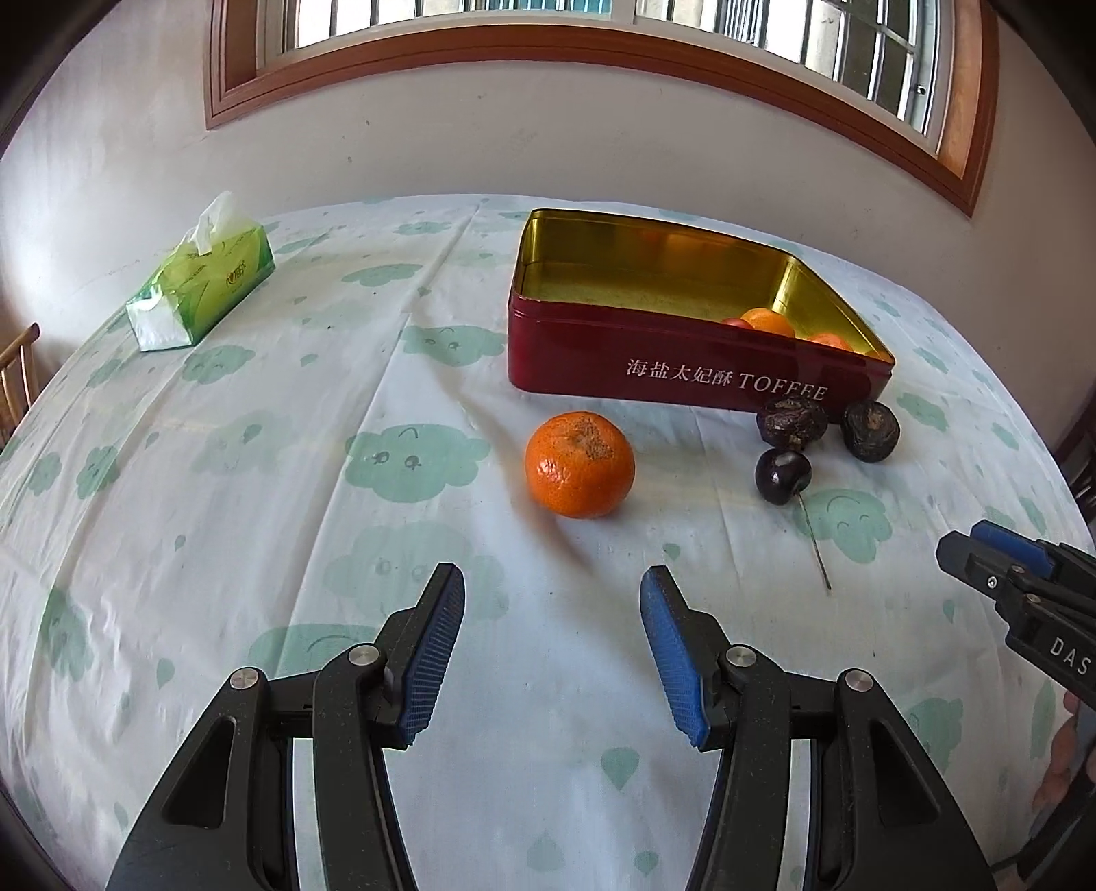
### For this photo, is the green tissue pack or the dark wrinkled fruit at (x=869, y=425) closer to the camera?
Of the green tissue pack and the dark wrinkled fruit at (x=869, y=425), the shallower in depth is the dark wrinkled fruit.

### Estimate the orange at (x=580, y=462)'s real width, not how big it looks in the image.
For the orange at (x=580, y=462), the width is 0.040 m.

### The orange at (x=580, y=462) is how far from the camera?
Relative to the camera, the orange at (x=580, y=462) sits at a depth of 0.147 m.

